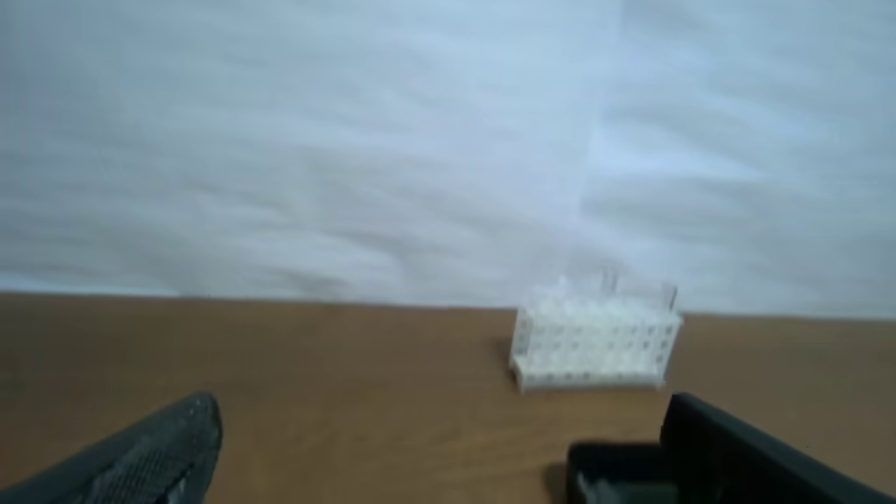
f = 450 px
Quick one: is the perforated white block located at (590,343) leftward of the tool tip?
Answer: No.
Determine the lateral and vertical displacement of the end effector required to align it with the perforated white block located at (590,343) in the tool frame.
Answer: Right: 16.0 centimeters, down: 24.2 centimeters.
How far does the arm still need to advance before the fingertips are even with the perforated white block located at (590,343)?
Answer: 34.4 centimeters.
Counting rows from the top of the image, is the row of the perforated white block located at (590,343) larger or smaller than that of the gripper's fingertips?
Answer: Smaller.
